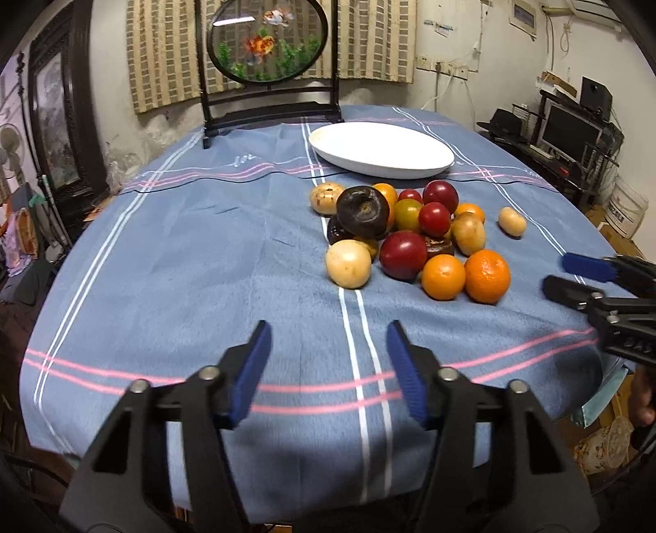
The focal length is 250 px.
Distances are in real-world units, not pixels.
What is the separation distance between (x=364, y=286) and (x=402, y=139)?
1.294 ft

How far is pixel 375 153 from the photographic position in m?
0.422

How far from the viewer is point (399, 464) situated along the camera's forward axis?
0.099 m

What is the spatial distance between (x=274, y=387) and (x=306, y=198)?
0.234 meters

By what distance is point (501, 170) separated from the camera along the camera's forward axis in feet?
1.310

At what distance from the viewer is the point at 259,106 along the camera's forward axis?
107.4 centimetres

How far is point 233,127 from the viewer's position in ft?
1.959

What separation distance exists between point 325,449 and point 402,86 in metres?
1.454

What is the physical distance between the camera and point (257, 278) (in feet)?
0.677

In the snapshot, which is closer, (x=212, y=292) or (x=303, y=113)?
(x=212, y=292)

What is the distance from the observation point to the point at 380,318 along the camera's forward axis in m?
0.177

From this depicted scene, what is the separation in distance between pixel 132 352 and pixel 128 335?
2.1cm

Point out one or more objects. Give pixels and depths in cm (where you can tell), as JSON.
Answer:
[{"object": "tablecloth", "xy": [184, 254], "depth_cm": 23.6}, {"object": "empty white plate", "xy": [383, 149], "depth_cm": 43.8}, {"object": "monitor", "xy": [570, 131]}, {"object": "framed round goldfish screen", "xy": [269, 39]}]

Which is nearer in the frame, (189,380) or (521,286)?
(189,380)

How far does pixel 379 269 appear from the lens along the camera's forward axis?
0.218m

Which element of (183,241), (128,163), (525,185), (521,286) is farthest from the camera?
(128,163)

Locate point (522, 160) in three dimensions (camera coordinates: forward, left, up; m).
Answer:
(0.906, -0.974, 0.500)

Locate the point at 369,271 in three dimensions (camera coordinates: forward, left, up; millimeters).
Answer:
(199, -33, -9)
